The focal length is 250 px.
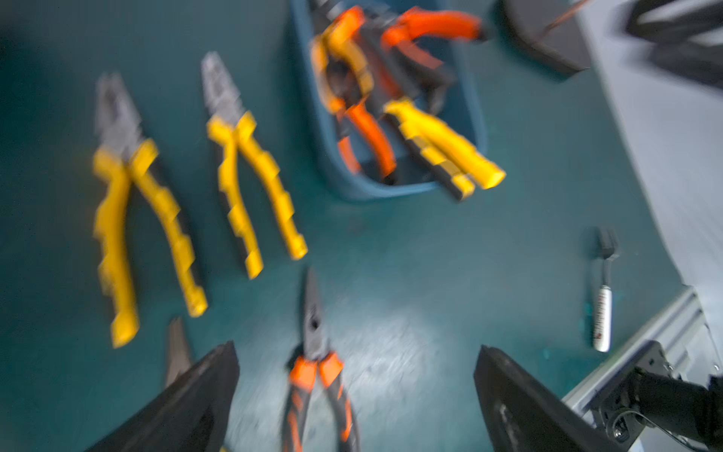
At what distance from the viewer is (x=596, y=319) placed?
0.363 m

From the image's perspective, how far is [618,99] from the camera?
20.52 inches

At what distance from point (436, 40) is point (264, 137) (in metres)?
0.202

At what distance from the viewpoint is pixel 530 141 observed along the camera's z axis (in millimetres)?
384

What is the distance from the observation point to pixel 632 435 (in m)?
0.334

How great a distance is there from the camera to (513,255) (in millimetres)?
328

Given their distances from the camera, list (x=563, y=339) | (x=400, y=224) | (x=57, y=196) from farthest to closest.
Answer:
(x=563, y=339) > (x=400, y=224) > (x=57, y=196)

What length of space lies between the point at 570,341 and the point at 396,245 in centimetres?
28.8

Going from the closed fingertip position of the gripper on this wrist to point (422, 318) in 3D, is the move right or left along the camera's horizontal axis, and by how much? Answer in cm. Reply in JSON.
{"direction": "right", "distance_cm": 6.8}

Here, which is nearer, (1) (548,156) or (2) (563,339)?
(2) (563,339)

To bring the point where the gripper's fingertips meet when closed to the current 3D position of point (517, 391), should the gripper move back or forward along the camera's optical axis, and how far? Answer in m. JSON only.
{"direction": "back", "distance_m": 0.023}

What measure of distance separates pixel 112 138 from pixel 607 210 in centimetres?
65.3

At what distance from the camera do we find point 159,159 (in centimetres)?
19.8

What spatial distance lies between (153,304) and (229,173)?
0.104 metres

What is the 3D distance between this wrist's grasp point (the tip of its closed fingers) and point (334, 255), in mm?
147

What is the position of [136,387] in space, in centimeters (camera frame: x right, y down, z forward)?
(-15.0, 10.8, 17.1)

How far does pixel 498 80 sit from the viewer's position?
15.00 inches

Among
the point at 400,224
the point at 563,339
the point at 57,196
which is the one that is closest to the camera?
the point at 57,196

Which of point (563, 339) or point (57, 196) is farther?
point (563, 339)

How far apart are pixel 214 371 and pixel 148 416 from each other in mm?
20

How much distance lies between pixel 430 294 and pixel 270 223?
0.178 metres

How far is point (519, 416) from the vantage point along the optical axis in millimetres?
72

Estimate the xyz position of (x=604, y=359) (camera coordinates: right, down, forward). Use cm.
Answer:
(35.2, 18.9, 36.0)

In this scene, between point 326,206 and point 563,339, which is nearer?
point 326,206

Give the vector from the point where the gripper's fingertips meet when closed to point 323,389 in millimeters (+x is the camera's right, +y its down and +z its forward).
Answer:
(-29, 86, 121)

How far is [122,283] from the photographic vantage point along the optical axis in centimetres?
16.7

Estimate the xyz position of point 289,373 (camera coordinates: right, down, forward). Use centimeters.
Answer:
(-5.6, 11.9, 20.9)
